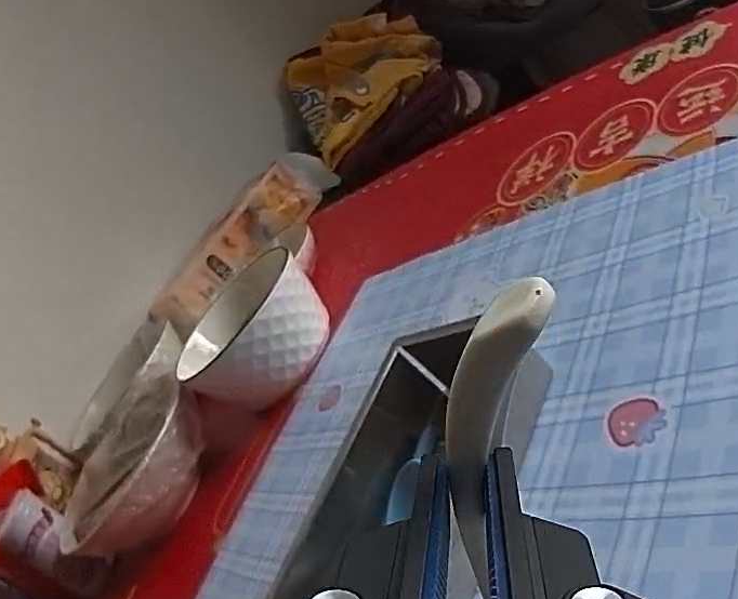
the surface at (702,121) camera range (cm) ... 37.0
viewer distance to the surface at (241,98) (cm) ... 107.6
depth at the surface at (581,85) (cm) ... 55.1
